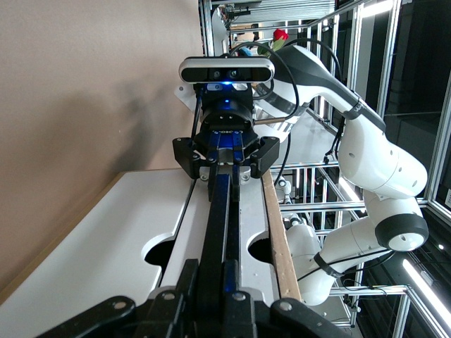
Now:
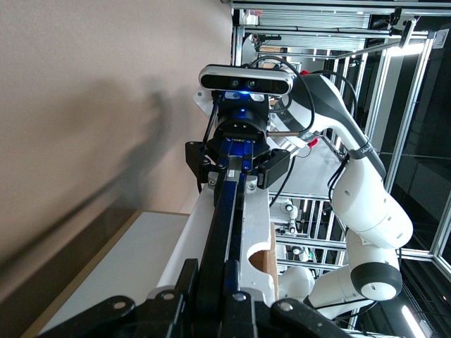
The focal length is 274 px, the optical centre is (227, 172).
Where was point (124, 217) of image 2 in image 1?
[109, 175]
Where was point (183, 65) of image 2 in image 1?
[150, 23]
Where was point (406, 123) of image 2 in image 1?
[386, 77]
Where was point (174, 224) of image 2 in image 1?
[164, 175]
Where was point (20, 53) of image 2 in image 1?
out of view
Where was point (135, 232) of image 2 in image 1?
[123, 186]
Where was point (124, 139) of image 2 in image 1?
[94, 87]
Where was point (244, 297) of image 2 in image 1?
on the gripper
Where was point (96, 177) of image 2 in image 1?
[68, 123]
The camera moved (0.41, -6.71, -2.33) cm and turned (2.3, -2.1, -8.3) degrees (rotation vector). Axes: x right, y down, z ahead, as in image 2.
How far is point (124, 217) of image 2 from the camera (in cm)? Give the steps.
Same point in image 1: (109, 175)
Lens distortion: small
With the camera's turn undone = (109, 175) rotated by (-2.3, 2.1, 8.3) degrees = (121, 170)
Parallax in y = 170 - 217 = -47 px
Pixels from centre = 170 - 172 = -2 px
Depth = (focal length × move down - pixels from centre × move ahead) / parallax = (274 × (-6.71) - (-2) × (-2.33)) / (-47) = (-1838.54 - 4.66) / (-47) = -1843.2 / (-47) = 39.2 cm
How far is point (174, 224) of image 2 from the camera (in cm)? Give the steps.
Same point in image 1: (164, 175)
Lens distortion: small
With the camera's turn undone = (164, 175) rotated by (-2.3, 2.1, 8.3) degrees = (174, 178)
Parallax in y = 178 - 224 = -46 px
Pixels from centre = 178 - 172 = 6 px
Depth = (focal length × move down - pixels from centre × move ahead) / parallax = (274 × (-6.71) - 6 × (-2.33)) / (-46) = (-1838.54 - (-13.98)) / (-46) = -1824.56 / (-46) = 39.7 cm
